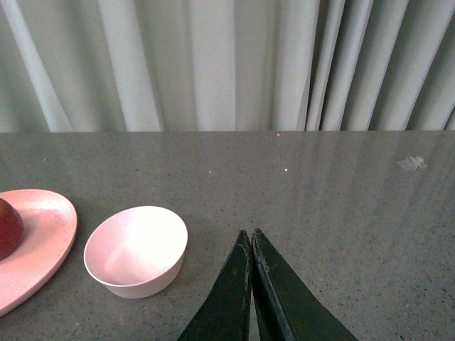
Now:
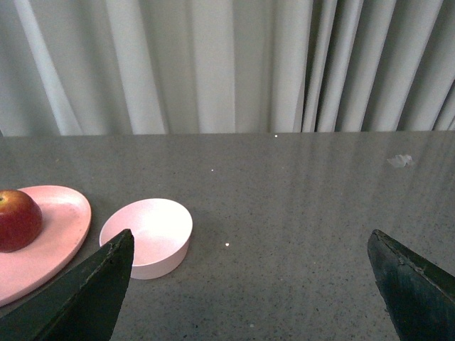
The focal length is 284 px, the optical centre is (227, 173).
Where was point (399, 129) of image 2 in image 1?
[408, 128]
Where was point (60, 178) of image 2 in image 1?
[47, 180]
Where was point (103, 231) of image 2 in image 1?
[89, 244]
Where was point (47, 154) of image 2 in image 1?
[35, 153]
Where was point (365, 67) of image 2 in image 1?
[375, 62]
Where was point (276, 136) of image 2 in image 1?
[278, 134]
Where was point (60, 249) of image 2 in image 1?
[42, 262]
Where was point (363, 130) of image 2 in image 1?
[371, 129]
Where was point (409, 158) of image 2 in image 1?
[421, 160]
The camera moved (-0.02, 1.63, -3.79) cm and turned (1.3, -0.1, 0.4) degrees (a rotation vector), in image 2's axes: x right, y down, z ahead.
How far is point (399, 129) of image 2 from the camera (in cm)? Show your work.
Match in image 1: (408, 128)
Lens distortion: small
Corrected for the turn = (408, 128) rotated by (-1.3, 0.1, -0.4) degrees = (408, 133)
Disparity in x = 408 - 399 = 9 px, too small to triangulate
Depth by eye ~ 75.0 cm
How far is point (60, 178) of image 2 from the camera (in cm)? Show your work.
Match in image 1: (47, 180)
Lens distortion: small
Corrected for the turn = (47, 180) rotated by (-1.3, 0.1, -0.4) degrees = (48, 188)
Disparity in x = 48 - 60 = -12 px
Pixels from centre = 48 - 227 = -179 px
Depth = (focal length * move right - pixels from centre * move ahead) / disparity = (284 * (-0.02) - (-179) * (-3.79)) / (-12) = (-5.68 - 678.41) / (-12) = -684.09 / (-12) = 57.0 cm
